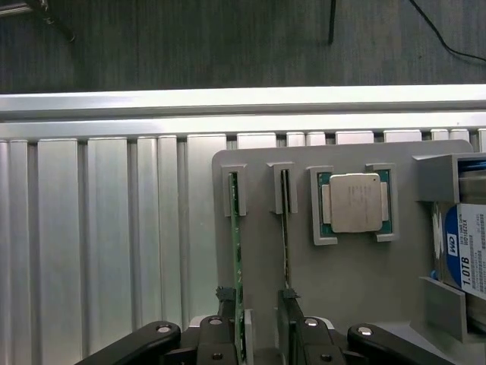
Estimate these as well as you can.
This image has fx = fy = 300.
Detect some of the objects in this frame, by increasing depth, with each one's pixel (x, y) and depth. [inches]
- hard drive: [462, 261], 7.9 in
- green RAM stick: [284, 173], 8.0 in
- gray plastic tray: [358, 278], 9.1 in

